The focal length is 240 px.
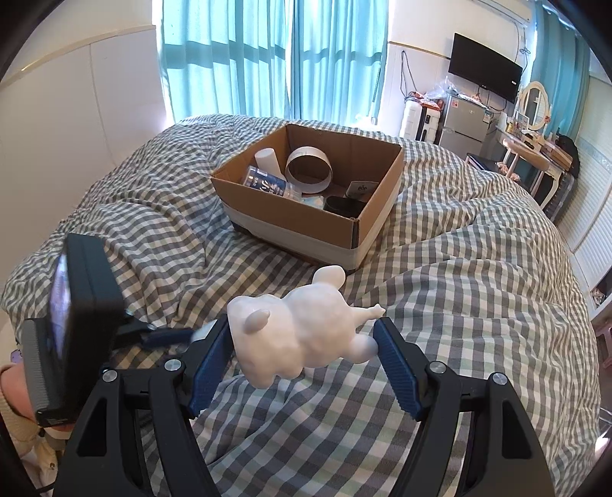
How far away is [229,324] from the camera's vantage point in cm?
10.0

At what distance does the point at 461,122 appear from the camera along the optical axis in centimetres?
135.6

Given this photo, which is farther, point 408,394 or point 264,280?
point 264,280

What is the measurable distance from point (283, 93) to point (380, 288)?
230.8 centimetres

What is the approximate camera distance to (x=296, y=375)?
9.9cm

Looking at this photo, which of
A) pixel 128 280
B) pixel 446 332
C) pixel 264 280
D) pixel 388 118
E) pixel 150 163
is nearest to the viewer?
pixel 446 332

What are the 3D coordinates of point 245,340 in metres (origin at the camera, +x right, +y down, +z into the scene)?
(-0.025, 0.035, 0.092)

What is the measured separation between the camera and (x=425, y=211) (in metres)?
0.35

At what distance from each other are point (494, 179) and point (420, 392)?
27.96 inches

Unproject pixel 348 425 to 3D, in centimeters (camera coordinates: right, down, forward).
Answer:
(2.5, 10.1, 11.4)

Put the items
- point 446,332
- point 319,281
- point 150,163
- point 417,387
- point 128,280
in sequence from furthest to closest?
point 150,163 > point 128,280 > point 446,332 > point 319,281 > point 417,387

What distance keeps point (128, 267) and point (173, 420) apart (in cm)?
25.0

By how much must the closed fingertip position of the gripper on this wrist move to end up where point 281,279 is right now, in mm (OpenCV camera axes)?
(-33, -6, 183)

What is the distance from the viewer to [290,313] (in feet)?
0.34

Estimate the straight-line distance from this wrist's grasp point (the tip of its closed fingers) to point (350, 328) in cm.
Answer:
3.2

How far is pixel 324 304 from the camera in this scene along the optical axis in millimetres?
104

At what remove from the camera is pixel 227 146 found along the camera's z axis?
1.753ft

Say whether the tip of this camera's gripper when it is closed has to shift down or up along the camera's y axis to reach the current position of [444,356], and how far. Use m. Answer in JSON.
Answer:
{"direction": "down", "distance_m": 0.034}

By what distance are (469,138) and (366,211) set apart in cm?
198.2

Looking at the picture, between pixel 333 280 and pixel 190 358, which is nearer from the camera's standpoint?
pixel 190 358

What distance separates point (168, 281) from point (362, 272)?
0.24 m

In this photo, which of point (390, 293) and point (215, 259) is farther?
point (215, 259)

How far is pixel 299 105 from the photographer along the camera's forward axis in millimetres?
2091

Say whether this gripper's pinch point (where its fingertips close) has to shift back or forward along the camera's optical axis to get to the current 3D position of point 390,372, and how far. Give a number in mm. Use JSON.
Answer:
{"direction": "back", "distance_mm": 44}

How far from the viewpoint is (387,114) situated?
6.181 feet

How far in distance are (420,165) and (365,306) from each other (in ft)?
1.29

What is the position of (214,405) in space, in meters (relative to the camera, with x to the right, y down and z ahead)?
(-0.083, 0.133, 0.170)
